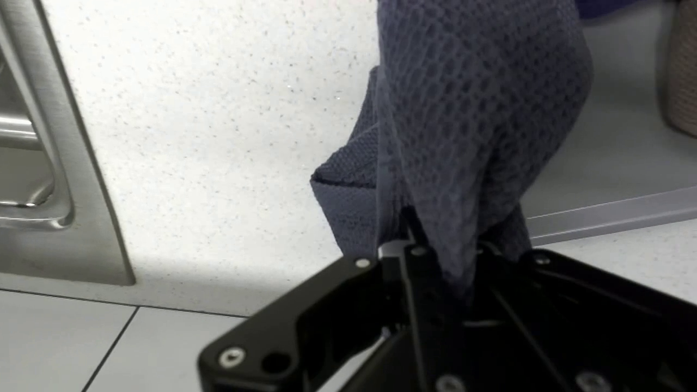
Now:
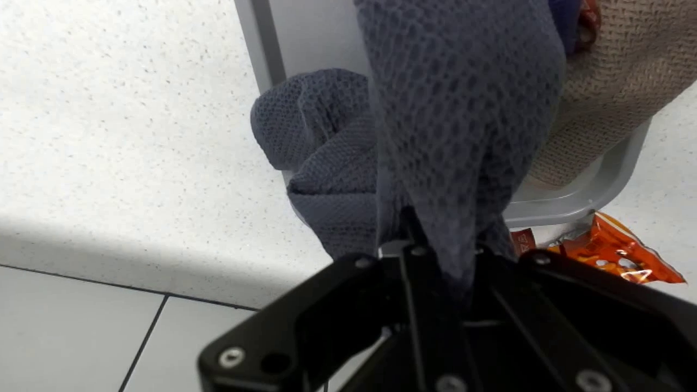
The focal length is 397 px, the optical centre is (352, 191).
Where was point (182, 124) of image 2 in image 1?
[328, 142]
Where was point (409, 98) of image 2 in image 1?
moved
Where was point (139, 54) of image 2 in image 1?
[284, 74]
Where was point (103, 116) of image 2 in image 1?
[249, 146]
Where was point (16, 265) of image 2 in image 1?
[167, 306]
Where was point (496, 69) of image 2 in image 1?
moved
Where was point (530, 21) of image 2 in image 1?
moved
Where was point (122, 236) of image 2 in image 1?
[266, 267]
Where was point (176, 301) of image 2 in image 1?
hidden
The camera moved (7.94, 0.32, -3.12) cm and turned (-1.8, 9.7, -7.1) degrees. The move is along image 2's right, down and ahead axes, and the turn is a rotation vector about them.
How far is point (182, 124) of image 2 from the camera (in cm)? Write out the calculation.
Match in image 1: (328, 142)
Lens distortion: small
Without the rotation = (328, 142) rotated by (1.8, -9.7, 7.1) degrees = (266, 121)
Shift in x = 266 - 182 = 84 px
Pixels from centre = 266 - 352 = -86 px
Depth = (focal length · move right - pixels from centre · move ahead) / shift = (397 · 7.94 - (-86) · (-3.12)) / 84 = (3152.18 - 268.32) / 84 = 2883.86 / 84 = 34.3 cm
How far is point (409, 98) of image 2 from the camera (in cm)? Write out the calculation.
Match in image 1: it moved, so can't triangulate
Depth by eye ≈ 12.1 cm
